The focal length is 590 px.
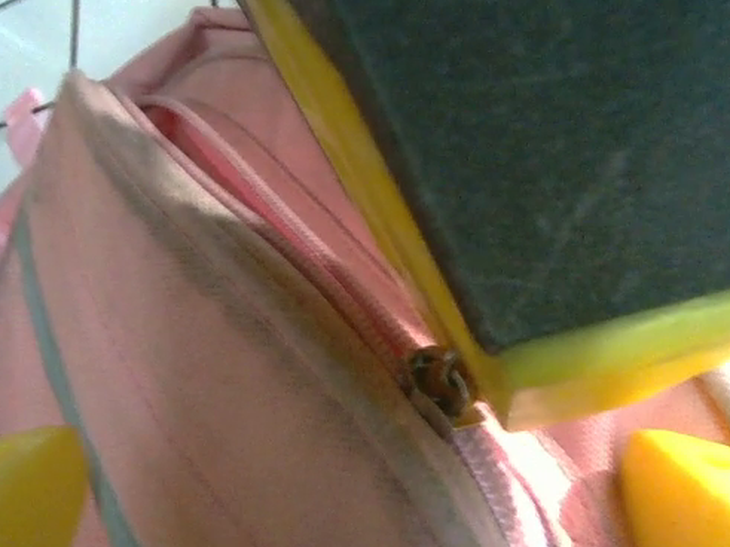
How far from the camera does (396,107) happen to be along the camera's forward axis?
1.37 inches

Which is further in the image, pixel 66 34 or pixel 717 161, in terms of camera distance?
pixel 66 34

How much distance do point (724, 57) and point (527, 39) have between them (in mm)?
14

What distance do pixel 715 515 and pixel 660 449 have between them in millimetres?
13

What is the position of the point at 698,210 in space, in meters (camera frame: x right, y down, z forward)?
(0.023, -0.004, 0.042)

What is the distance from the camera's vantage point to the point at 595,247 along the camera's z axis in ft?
0.137

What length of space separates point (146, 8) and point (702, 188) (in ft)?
1.189

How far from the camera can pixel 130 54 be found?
0.328 meters

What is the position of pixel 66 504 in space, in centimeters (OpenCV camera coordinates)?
(-4.6, 3.6, 9.0)

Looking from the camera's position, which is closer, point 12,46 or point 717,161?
point 717,161

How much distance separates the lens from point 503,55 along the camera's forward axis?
0.113 ft

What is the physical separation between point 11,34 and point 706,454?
44.3cm

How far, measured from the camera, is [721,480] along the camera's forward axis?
0.252ft

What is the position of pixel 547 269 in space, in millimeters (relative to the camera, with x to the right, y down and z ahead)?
(13, 0, 42)

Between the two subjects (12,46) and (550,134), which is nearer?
(550,134)

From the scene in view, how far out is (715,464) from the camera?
0.082 m

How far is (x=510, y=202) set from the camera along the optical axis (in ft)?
0.128

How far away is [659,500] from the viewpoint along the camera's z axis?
0.088m

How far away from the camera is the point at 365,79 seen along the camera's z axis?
3.4 cm
